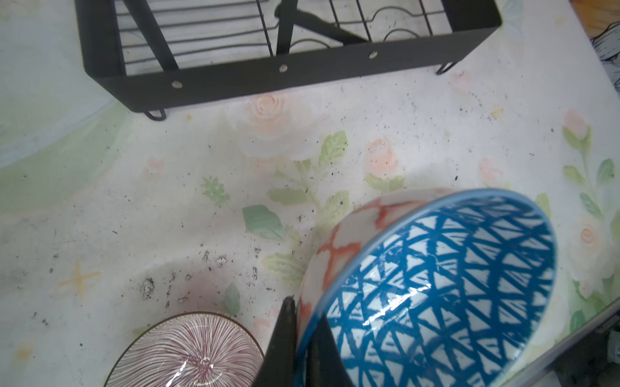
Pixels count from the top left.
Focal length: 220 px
The distance from the camera to the spot at (204, 351) comes out to 197 mm.
Of the spot at (453, 138) and the spot at (175, 178), the camera is farther from the spot at (453, 138).
The spot at (546, 19) lies at a distance from the spot at (204, 351) of about 660 mm.
From the spot at (321, 219) to the spot at (453, 138) it is 212 mm.
The image puts the spot at (321, 219) at a depth of 248 mm.
The depth of the spot at (353, 335) is 127 mm.
The distance from the camera to the spot at (87, 305) is 200 mm.
As far as I can tell, the spot at (546, 19) is 363 mm from the camera.
